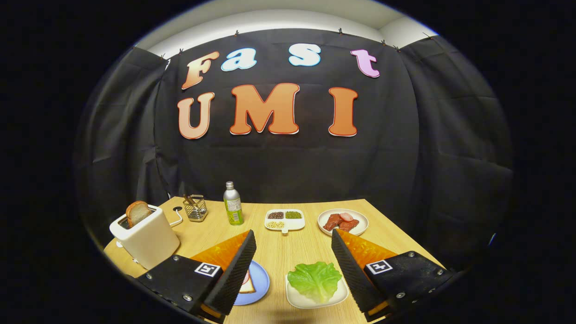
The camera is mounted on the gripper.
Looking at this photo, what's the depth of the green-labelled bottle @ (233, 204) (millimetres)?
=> Approx. 504 mm.
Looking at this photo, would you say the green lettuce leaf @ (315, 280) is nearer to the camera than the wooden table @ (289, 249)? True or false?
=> True.
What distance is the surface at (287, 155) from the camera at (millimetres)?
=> Approx. 772 mm.
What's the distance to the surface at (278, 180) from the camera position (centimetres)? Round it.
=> Approx. 80 cm.
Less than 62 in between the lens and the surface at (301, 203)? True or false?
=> True.
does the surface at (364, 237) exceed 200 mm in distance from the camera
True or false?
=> True.
